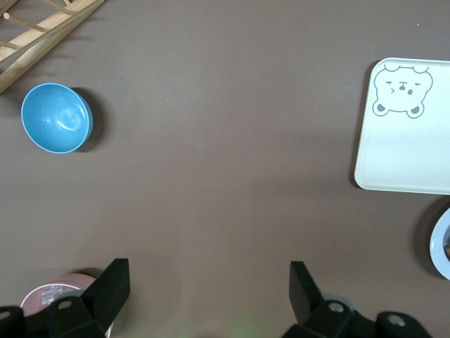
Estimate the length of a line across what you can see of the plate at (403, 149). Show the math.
Actual size ≈ 26.7 cm
Edge pixels: (401, 191), (409, 59)
Size in the image = √((409 - 401)² + (191 - 59)²) = 132 px
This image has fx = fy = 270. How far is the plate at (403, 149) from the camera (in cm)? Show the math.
Distance from the camera = focal length × actual size / size in the image = 270 × 26.7 / 132 = 54.6 cm
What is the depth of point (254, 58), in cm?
54.3
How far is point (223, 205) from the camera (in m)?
0.61
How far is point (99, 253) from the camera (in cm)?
64.4
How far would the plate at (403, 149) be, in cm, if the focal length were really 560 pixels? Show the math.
Distance from the camera = focal length × actual size / size in the image = 560 × 26.7 / 132 = 113.3 cm
